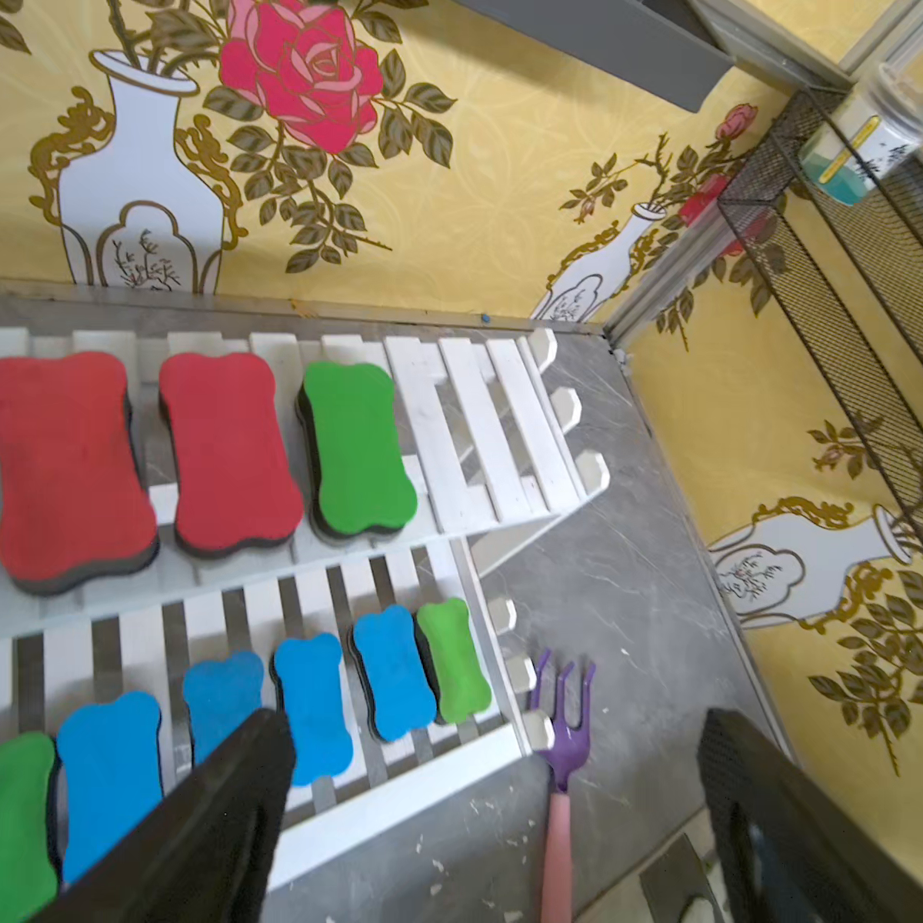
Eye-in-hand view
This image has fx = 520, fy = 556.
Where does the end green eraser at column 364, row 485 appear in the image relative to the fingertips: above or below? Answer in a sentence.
In the image, the end green eraser at column 364, row 485 is above the fingertips.
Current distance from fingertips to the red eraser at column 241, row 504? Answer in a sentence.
The distance separating the red eraser at column 241, row 504 from the fingertips is 11.9 centimetres.
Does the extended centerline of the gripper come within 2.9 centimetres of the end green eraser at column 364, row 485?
no
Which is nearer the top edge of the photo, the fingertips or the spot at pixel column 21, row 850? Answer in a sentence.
The fingertips are closer to the top edge than the spot at pixel column 21, row 850.
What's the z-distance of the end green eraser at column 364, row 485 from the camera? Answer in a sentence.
The distance between the camera and the end green eraser at column 364, row 485 comes out to 20.0 centimetres.
